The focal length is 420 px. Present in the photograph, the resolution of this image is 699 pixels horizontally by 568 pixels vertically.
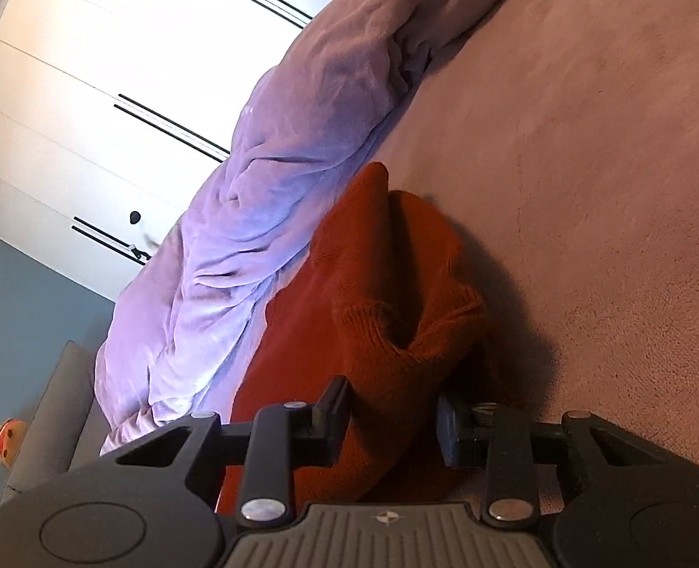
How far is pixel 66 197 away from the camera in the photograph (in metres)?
1.938

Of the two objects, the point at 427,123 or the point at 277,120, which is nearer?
the point at 427,123

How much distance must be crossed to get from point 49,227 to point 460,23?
2514 millimetres

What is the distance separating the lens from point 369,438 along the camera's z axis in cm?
12.3

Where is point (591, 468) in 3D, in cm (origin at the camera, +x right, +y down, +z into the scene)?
(4.2, 3.3, 6.0)

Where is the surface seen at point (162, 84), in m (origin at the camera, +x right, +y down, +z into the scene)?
(-0.928, -0.959, 1.737)

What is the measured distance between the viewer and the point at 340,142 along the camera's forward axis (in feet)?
1.446

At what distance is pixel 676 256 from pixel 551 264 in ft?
0.185

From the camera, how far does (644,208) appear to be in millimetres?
119

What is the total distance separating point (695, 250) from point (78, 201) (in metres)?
2.527

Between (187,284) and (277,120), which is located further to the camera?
(187,284)

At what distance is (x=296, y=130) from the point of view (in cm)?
44.8

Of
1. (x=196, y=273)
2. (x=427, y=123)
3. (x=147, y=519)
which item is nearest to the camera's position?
(x=147, y=519)

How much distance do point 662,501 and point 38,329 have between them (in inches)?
98.08

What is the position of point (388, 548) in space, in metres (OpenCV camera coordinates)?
(0.005, 0.036, 0.049)

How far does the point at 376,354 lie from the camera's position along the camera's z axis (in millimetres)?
126

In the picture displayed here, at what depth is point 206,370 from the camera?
691 mm

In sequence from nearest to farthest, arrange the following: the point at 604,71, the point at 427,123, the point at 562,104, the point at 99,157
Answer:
the point at 604,71 → the point at 562,104 → the point at 427,123 → the point at 99,157

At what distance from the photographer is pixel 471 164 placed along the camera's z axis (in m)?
0.244

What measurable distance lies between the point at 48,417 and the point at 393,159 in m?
1.741

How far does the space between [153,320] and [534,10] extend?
103.4cm

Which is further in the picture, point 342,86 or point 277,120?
point 277,120

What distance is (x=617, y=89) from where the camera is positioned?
15.0cm
